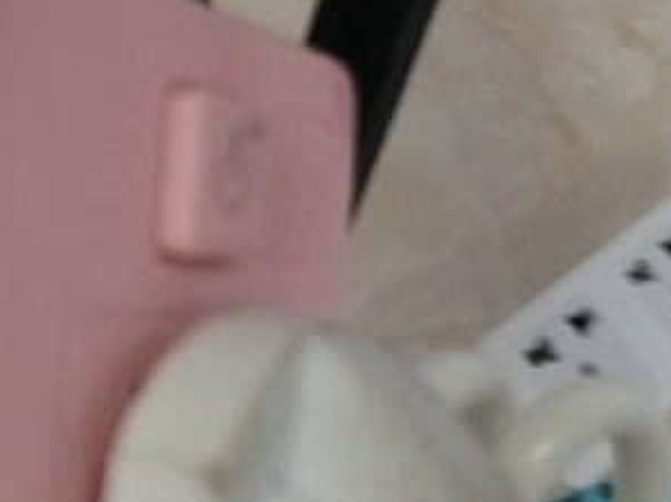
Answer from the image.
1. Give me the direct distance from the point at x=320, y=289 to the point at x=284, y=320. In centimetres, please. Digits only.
2.1
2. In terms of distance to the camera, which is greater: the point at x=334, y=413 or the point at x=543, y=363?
point at x=543, y=363
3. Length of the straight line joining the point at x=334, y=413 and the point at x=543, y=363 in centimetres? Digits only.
28.0
